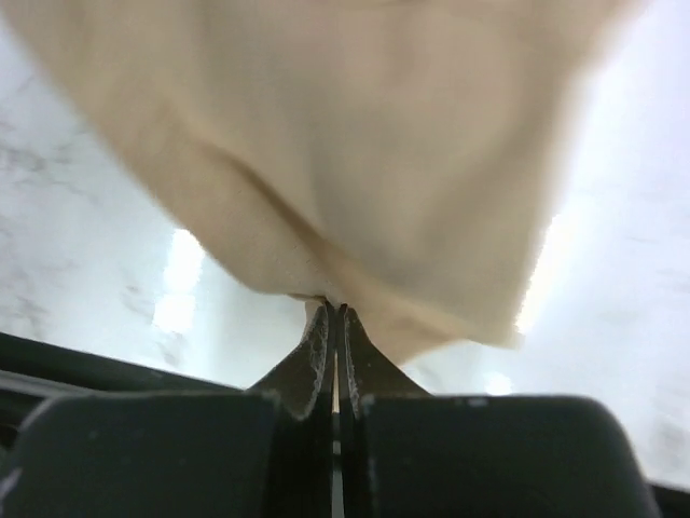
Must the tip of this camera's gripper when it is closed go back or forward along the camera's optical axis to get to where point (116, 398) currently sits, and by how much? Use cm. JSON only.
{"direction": "back", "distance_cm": 11.5}

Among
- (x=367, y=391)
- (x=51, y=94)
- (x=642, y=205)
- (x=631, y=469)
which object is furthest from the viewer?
(x=642, y=205)

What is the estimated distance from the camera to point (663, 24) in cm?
16.4

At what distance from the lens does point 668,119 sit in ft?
0.565

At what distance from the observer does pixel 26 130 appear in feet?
0.505

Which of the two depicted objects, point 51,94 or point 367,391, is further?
point 51,94

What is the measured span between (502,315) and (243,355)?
0.378 feet

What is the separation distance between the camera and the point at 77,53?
0.483ft

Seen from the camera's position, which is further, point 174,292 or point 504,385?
point 504,385

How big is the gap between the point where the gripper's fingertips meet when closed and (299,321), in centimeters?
3.5

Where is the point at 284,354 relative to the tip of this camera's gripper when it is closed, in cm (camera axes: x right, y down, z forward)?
(-2.4, 2.0, 3.4)

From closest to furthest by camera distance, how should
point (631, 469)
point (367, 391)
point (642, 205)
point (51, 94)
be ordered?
point (631, 469), point (367, 391), point (51, 94), point (642, 205)

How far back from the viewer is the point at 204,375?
0.182 metres

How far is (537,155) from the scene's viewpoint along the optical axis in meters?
0.171

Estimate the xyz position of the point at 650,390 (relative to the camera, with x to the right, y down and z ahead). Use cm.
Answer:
(14.9, 6.3, 20.2)

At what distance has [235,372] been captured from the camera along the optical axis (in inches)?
7.20

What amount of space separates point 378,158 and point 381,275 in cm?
4.8

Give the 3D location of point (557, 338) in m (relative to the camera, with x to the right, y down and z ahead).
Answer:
(0.098, 0.036, 0.192)

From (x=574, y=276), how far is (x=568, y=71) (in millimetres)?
85

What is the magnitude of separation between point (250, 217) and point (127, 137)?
0.054m

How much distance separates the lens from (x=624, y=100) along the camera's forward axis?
6.66 inches

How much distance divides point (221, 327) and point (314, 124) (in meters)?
0.091

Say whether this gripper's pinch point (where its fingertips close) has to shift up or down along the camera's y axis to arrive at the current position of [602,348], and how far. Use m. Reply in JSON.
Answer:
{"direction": "down", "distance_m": 0.020}

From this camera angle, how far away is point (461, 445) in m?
0.031

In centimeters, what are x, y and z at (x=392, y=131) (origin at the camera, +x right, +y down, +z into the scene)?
(2.0, -5.0, 16.5)

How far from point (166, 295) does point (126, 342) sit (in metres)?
0.028

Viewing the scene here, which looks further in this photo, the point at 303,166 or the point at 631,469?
the point at 303,166
